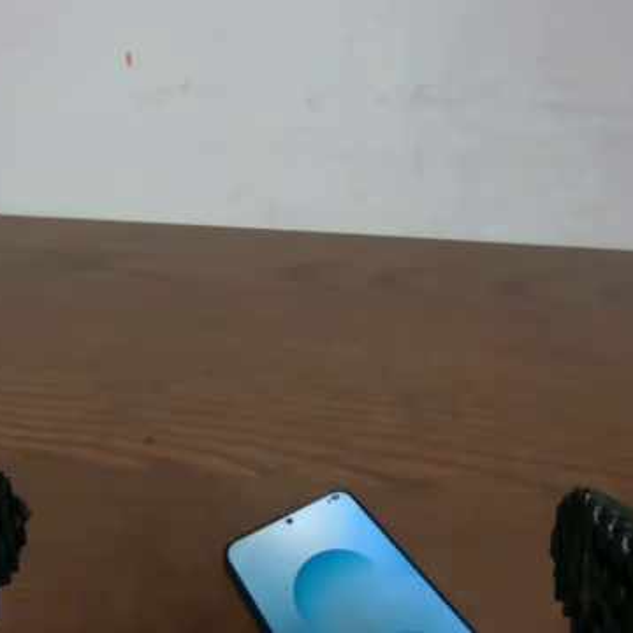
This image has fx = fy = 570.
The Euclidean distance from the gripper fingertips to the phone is 18.5cm.
